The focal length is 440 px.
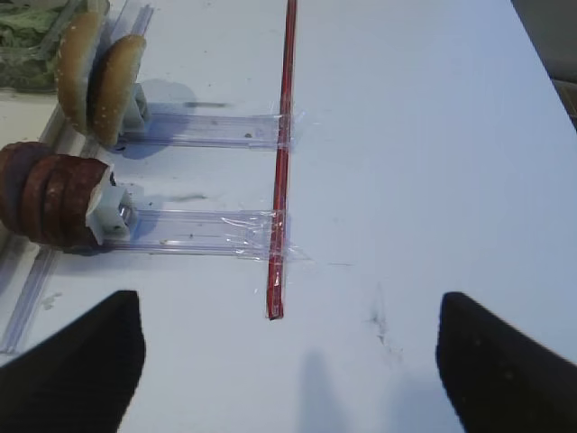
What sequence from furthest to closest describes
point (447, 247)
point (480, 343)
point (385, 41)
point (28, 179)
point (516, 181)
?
point (385, 41), point (516, 181), point (447, 247), point (28, 179), point (480, 343)

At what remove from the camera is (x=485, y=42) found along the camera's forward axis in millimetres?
489

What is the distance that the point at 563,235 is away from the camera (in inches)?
13.41

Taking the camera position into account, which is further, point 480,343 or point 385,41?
point 385,41

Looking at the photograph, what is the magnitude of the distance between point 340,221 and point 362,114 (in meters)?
0.13

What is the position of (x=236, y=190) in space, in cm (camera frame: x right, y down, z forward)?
(-4.5, -1.0, 36.0)

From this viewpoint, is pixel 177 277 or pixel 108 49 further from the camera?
pixel 108 49

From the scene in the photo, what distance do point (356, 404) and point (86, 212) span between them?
20.8cm

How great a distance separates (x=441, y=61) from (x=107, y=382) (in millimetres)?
460

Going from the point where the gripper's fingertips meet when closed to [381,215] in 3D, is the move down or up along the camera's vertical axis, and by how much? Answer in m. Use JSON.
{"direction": "up", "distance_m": 0.023}

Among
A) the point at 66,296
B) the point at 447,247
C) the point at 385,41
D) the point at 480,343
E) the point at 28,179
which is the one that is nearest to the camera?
the point at 480,343

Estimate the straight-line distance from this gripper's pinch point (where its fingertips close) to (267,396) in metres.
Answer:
0.17

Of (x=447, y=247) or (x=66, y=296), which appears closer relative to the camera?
(x=66, y=296)

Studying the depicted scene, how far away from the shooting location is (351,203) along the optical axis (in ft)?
1.17

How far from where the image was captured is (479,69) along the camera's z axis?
461mm

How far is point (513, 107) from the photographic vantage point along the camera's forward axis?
1.399 ft

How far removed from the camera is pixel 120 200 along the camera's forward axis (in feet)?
0.98

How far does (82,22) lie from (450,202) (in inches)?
12.19

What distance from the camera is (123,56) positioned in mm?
326

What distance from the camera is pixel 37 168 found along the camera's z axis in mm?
287

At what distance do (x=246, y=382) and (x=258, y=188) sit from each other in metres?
0.15

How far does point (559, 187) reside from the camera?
1.211 ft

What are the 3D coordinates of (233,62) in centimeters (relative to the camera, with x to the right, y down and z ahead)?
(-5.9, -14.6, 45.9)

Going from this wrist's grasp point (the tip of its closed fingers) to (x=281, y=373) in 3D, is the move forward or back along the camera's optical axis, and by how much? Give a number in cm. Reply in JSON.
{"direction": "forward", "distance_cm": 15.7}

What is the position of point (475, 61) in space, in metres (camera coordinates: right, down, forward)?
(0.195, -0.149, 0.469)

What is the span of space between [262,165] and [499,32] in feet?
1.08

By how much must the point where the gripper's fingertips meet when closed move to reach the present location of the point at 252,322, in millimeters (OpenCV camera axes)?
(-25, 47, 176)
